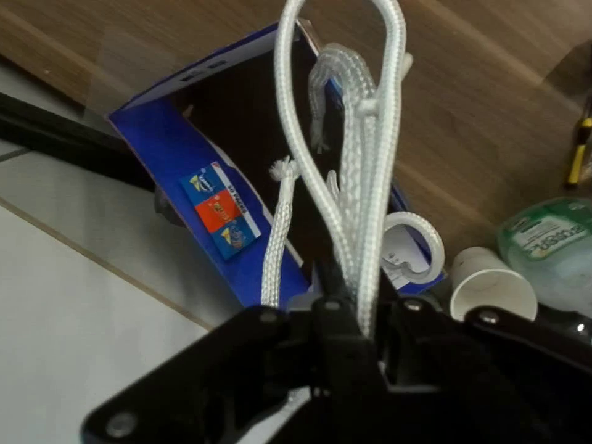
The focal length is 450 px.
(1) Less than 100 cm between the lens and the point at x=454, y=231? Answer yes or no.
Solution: yes
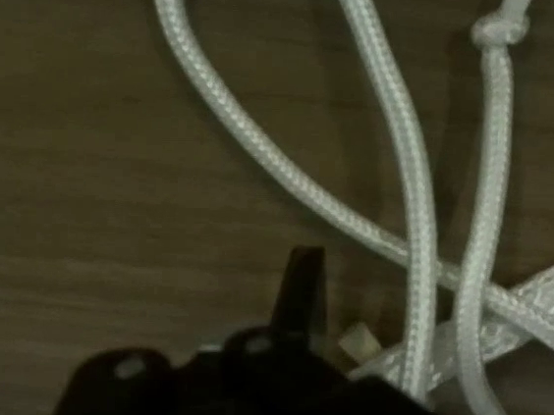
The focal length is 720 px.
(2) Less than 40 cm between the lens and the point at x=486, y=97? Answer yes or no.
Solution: yes
